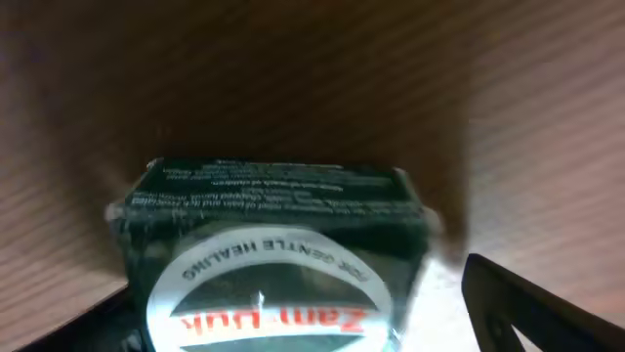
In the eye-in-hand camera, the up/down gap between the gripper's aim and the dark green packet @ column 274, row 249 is 1.3 inches up.
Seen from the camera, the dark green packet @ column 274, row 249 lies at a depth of 2.4 inches.
